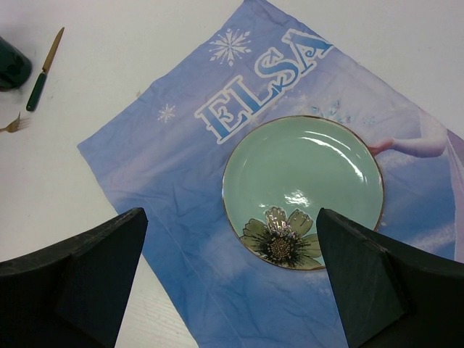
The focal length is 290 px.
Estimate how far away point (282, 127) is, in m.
0.390
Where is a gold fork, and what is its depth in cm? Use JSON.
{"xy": [13, 126], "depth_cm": 54.1}
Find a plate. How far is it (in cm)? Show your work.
Location: (297, 166)
Opposite edges: (237, 236), (363, 143)
Size in pixels = sqrt((363 - 237)^2 + (236 - 143)^2) = 157 px
Physical size ≈ 19.4 cm
Distance from the camera = focal length * physical size / size in pixels = 290 * 19.4 / 157 = 35.8 cm
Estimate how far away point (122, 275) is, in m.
0.118
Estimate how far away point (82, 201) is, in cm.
45.3
